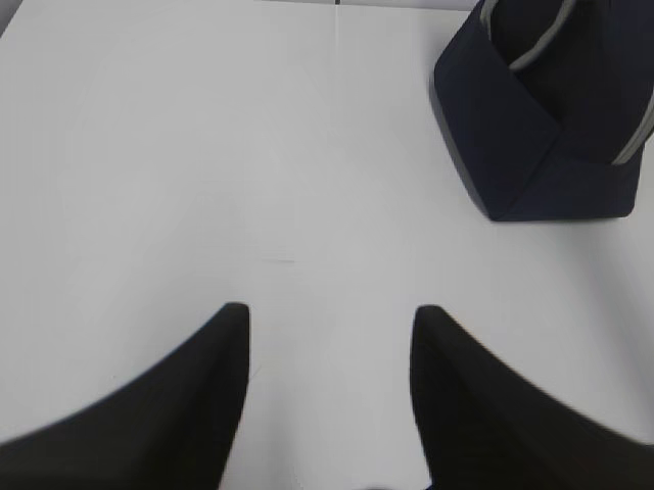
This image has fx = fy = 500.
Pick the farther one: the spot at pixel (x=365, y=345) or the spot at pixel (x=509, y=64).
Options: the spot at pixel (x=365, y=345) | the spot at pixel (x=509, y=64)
the spot at pixel (x=509, y=64)
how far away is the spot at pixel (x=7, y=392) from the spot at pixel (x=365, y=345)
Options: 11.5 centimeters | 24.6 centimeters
24.6 centimeters
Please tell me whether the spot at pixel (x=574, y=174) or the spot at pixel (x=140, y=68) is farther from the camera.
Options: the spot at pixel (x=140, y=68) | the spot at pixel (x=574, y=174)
the spot at pixel (x=140, y=68)
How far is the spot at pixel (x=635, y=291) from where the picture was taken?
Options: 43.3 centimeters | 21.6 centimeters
43.3 centimeters
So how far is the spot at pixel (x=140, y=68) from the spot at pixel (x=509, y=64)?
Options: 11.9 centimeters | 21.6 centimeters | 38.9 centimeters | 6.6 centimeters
38.9 centimeters
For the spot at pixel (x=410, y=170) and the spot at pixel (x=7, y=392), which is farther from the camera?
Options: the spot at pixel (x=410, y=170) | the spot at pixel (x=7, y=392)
the spot at pixel (x=410, y=170)
